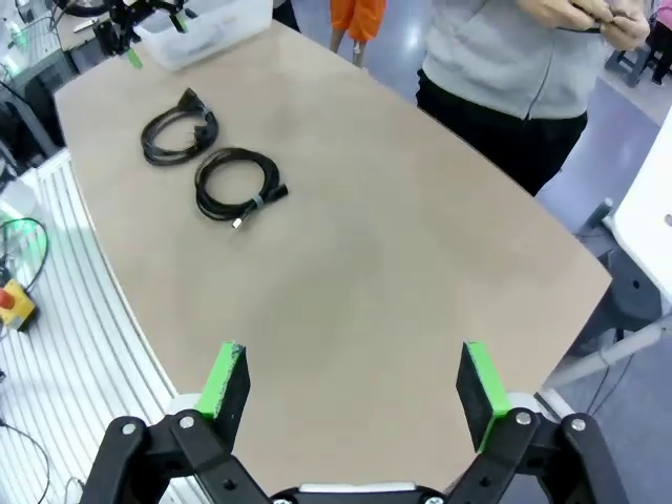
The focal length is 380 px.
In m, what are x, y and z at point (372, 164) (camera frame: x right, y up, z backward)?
(0.058, 0.155, -0.597)

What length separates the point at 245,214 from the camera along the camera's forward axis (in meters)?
0.532

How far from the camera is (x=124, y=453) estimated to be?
77 millimetres

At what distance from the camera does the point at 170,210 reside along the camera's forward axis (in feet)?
1.821

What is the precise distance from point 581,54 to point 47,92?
9.029 ft

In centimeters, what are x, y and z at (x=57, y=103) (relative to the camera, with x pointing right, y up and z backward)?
(-71.6, 40.4, -72.6)

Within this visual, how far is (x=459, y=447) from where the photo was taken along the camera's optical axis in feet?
1.302

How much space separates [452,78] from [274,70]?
1.201ft

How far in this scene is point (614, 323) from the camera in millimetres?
1007

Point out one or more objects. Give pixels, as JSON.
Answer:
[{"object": "clear plastic bin", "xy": [205, 26]}]

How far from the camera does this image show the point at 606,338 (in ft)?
3.904

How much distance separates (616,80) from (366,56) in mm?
2271

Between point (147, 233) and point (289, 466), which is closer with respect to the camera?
point (289, 466)

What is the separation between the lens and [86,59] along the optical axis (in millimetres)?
1939

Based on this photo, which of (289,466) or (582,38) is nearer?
(289,466)

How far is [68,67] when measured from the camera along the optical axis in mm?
1329

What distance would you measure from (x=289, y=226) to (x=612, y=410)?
4.888 ft

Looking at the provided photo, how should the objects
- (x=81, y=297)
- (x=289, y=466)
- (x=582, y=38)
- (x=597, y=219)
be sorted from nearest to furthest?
(x=289, y=466) < (x=582, y=38) < (x=81, y=297) < (x=597, y=219)
